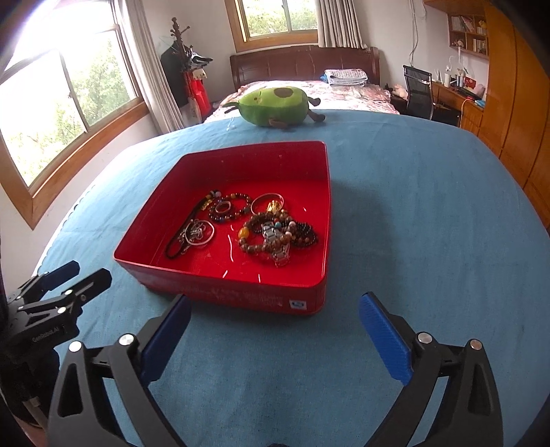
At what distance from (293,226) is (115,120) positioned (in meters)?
1.874

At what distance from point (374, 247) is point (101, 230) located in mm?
532

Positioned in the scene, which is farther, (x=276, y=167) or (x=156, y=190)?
(x=276, y=167)

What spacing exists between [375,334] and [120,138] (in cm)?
196.8

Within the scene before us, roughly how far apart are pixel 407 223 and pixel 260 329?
0.765 ft

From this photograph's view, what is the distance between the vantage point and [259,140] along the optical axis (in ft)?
1.506

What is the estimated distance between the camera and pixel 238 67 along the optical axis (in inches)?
79.44

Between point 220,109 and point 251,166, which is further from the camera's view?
point 220,109

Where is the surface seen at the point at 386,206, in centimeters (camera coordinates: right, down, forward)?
(16.2, -4.0, 27.4)

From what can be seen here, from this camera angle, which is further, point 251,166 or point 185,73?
point 185,73

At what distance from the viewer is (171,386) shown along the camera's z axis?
16.4 centimetres

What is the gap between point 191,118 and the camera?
6.625 feet

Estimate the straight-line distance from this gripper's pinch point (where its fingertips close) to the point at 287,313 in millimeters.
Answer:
83

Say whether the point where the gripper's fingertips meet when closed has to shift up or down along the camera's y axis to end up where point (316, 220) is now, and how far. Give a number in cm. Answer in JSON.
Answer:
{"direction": "up", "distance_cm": 5.4}

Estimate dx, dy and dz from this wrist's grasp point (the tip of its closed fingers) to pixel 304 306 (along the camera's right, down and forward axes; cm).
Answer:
(2.5, 2.8, 5.2)

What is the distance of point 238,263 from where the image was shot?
0.837 feet

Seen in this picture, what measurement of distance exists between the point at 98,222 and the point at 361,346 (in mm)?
580

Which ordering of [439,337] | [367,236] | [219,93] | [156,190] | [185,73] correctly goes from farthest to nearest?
[219,93] > [185,73] > [156,190] > [367,236] > [439,337]

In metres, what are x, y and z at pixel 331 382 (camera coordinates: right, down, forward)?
(0.052, 0.136, 0.154)

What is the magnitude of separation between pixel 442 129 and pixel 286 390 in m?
0.730

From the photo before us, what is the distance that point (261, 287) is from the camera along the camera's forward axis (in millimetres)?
162

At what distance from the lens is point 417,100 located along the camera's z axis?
148.2cm

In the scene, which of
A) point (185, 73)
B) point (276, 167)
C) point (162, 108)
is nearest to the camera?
point (276, 167)

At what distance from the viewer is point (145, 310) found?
22.7cm

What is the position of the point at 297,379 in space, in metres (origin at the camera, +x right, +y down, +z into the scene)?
(0.021, 0.134, 0.161)

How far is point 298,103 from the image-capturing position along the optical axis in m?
0.443

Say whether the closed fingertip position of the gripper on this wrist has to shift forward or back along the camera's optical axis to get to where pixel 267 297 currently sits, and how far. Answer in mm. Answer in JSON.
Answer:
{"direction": "forward", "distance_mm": 46}
